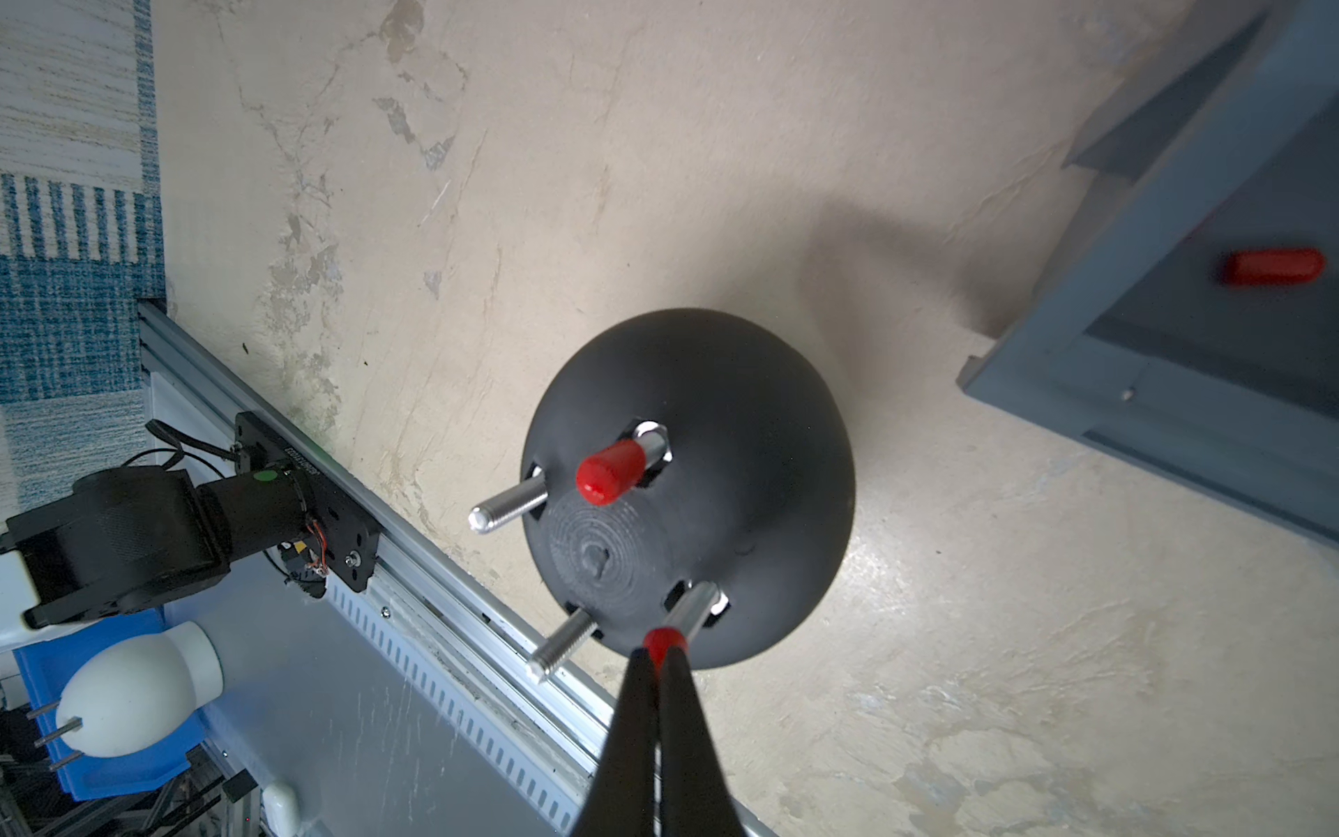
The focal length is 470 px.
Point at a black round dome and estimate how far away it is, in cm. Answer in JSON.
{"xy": [736, 518], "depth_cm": 12.1}
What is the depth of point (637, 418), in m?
0.13
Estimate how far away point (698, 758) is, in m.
0.07
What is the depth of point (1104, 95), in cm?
15.3
